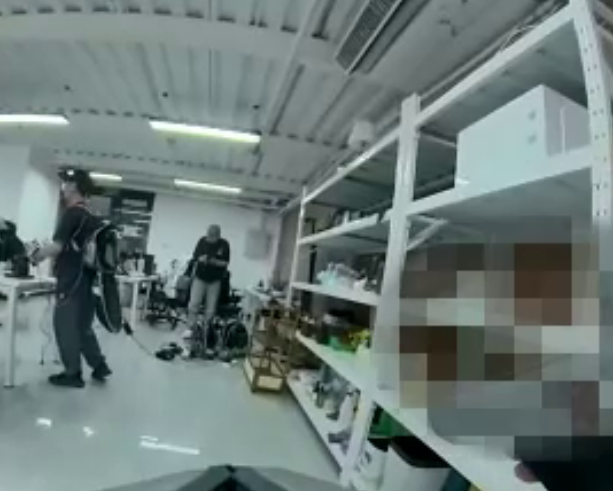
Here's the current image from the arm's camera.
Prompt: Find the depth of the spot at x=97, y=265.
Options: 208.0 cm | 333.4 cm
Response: 208.0 cm

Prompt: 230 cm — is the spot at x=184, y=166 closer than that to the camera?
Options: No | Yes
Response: No

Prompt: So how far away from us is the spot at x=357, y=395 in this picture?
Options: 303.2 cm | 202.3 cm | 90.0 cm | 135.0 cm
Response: 202.3 cm

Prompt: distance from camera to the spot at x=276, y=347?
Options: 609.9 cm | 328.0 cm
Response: 328.0 cm

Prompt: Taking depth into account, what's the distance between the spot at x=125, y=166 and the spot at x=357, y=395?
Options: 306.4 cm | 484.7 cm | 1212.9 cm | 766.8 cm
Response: 484.7 cm

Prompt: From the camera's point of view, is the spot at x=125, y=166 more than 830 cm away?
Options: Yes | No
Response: No

